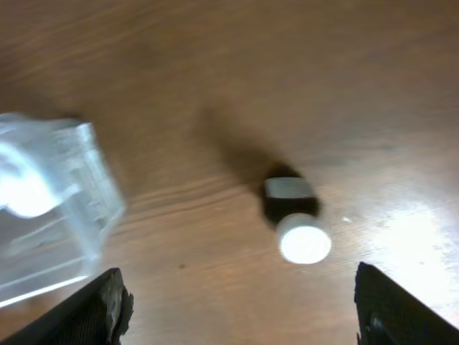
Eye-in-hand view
Prompt: Which half of the photo could be discarded by mistake without losing the container at (x=25, y=205), right or left?
Response: right

Prompt: Suppose the photo fades out column by column, beginning on the right. Is the container at (x=25, y=205) gone before the middle of the picture?
Response: no

Prompt: Suppose a sheet of paper hides the photo's left half. Would most of the bottle at (x=310, y=249) be hidden?
Response: no

